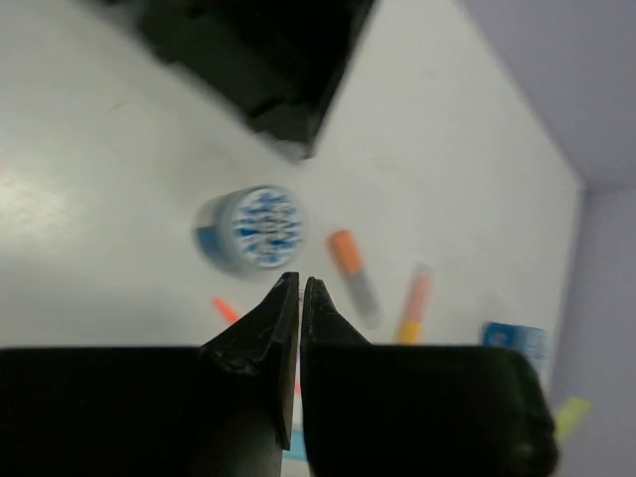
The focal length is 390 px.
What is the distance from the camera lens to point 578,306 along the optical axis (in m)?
0.78

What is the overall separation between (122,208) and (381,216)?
0.907 feet

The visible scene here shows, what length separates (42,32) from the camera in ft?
0.87

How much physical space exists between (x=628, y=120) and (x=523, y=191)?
20.9 cm

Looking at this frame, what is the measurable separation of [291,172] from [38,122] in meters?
0.20

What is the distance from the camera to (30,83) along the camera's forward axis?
0.851 ft

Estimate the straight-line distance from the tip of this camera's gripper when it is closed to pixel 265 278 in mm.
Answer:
219

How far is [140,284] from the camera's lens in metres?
0.30

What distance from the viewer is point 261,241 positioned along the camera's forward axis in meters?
0.28

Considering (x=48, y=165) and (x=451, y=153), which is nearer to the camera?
(x=48, y=165)

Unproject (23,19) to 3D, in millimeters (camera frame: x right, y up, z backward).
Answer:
(-196, 149, -258)

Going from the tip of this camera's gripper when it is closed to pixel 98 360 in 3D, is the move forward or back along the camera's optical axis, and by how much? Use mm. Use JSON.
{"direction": "back", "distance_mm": 116}

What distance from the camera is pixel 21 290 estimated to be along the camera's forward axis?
254mm

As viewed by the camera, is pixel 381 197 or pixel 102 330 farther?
pixel 381 197

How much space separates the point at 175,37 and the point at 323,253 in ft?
0.76

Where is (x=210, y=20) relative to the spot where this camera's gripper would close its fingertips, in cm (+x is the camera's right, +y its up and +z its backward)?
(-6.3, 15.9, -9.9)

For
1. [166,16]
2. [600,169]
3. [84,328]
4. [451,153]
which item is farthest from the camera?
[600,169]

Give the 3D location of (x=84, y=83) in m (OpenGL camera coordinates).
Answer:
(-0.168, 0.114, -0.279)

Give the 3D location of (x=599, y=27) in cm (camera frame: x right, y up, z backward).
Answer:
(39.1, 29.9, -53.7)

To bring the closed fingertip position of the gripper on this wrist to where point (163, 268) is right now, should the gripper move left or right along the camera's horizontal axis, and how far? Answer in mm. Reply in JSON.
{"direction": "left", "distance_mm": 116}

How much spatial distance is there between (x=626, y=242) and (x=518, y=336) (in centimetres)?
42.0

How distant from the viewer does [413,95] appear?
502 mm

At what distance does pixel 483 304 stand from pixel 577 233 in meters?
0.40

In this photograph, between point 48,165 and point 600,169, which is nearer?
point 48,165

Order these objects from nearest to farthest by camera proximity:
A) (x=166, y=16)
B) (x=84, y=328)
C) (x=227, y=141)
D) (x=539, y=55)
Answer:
(x=166, y=16) < (x=84, y=328) < (x=227, y=141) < (x=539, y=55)

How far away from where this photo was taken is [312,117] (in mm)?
309

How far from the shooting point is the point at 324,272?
1.330 ft
